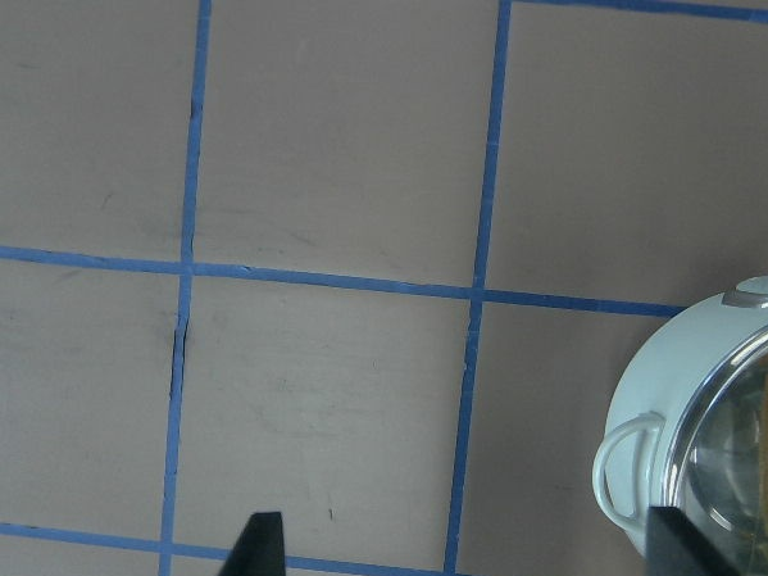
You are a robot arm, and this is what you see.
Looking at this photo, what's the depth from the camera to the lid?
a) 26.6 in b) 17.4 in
b
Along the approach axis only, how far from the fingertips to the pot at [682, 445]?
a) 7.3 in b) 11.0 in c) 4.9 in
a
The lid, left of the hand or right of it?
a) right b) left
a
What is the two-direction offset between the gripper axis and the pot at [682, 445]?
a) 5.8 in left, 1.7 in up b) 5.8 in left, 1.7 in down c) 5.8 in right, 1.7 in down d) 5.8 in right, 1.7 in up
c
